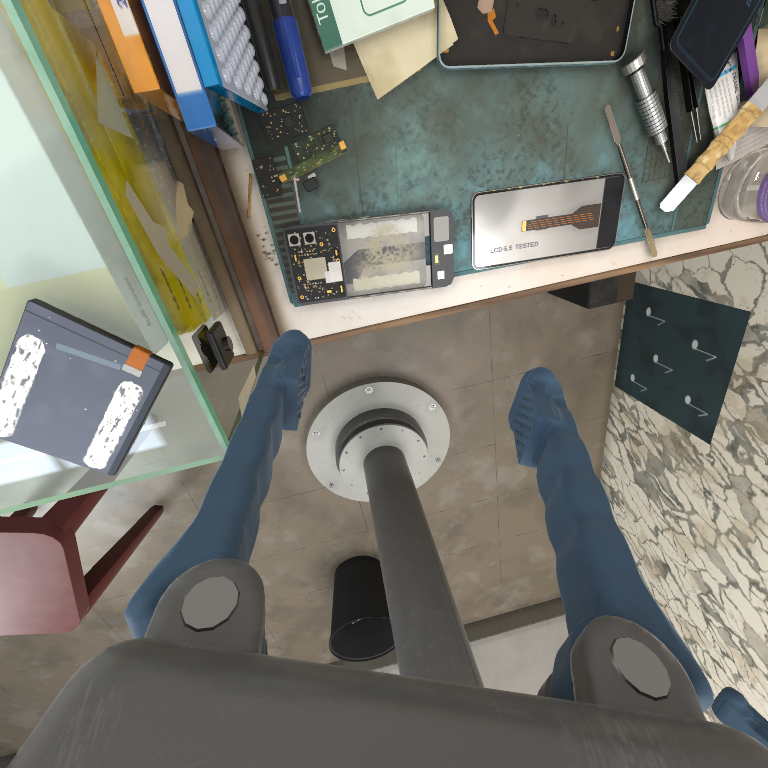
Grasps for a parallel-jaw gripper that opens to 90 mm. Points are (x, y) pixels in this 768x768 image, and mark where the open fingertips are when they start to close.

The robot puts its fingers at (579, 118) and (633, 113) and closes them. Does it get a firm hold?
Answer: No

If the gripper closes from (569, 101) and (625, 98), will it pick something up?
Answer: No

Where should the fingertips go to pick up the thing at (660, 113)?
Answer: [[629, 130], [663, 99]]

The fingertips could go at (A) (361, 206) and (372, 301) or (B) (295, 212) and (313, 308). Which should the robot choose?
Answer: A

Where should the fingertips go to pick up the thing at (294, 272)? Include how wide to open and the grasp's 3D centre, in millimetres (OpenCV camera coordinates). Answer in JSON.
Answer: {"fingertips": [[364, 302], [377, 207]], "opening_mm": 90, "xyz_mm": [-13, -124, 357]}

